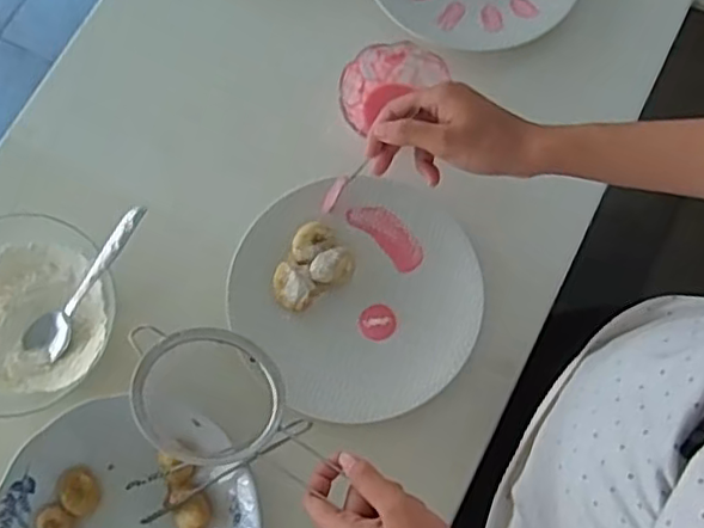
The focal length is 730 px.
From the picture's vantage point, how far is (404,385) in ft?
1.892

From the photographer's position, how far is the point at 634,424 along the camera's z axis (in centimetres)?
39.0

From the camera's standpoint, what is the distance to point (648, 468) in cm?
36.4

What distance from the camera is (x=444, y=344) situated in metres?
0.586

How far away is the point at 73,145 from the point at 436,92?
0.351 m

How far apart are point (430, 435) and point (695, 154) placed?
27.3cm

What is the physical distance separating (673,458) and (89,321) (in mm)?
440

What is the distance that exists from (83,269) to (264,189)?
0.624 feet

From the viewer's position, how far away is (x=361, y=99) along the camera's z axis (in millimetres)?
648

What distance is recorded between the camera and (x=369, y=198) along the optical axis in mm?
626

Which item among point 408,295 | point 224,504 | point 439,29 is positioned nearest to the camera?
point 224,504

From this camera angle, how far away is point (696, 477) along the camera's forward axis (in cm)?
32.5

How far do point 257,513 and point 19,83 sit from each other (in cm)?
135.7

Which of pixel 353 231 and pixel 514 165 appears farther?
pixel 353 231

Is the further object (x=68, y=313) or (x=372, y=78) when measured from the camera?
(x=372, y=78)

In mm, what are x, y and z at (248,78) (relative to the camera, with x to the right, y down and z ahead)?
(-95, -170, 676)

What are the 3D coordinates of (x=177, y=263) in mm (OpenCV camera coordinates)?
(-151, 0, 630)

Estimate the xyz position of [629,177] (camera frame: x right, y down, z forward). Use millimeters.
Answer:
(179, -56, 478)

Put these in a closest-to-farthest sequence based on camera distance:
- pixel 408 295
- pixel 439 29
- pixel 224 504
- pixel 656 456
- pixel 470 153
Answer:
pixel 656 456, pixel 470 153, pixel 224 504, pixel 408 295, pixel 439 29

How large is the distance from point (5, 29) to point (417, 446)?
143.4 centimetres

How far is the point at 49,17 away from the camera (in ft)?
5.231

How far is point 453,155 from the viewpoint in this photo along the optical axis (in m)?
0.494

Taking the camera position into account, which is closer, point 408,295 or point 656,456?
point 656,456
